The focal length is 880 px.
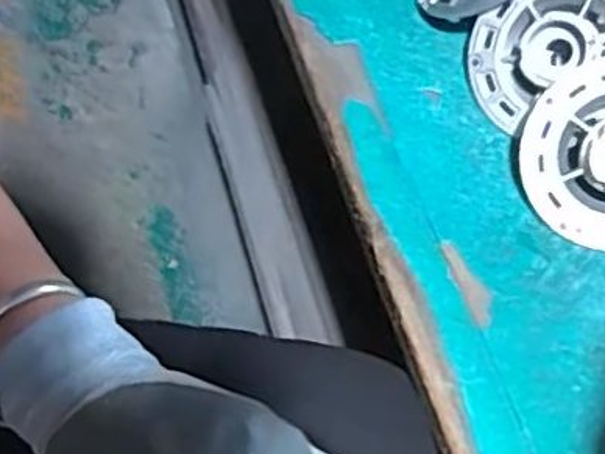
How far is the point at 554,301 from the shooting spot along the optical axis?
52.1 cm

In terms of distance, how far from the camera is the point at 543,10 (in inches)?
21.89

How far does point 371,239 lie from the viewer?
1.763ft

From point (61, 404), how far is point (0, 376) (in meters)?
0.03

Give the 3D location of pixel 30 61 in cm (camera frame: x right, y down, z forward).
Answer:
(-44.9, -27.3, 142.1)

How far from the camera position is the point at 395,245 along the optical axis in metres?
0.53

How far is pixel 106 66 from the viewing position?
1.44m

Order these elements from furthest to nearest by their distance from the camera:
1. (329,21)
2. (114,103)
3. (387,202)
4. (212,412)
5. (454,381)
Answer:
(114,103)
(329,21)
(387,202)
(454,381)
(212,412)

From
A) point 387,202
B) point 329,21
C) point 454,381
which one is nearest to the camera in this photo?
point 454,381

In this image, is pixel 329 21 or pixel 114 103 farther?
pixel 114 103

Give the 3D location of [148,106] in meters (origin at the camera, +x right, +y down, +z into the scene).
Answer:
(-0.248, -0.193, 1.401)

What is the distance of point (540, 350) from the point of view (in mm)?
505

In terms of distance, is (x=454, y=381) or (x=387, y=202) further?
(x=387, y=202)

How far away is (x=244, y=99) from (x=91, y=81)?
0.38m

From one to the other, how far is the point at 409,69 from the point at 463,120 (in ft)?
0.17

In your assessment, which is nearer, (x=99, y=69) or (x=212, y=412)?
(x=212, y=412)

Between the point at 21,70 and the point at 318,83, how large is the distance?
3.182ft

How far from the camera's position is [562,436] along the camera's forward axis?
0.48 metres

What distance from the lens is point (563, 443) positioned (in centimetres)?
48.3

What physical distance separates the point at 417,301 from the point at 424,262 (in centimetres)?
2.5

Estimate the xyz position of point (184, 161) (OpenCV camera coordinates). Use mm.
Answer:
(-183, -102, 1352)

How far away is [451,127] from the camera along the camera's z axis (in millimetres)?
571

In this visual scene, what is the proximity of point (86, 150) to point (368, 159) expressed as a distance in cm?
90.1
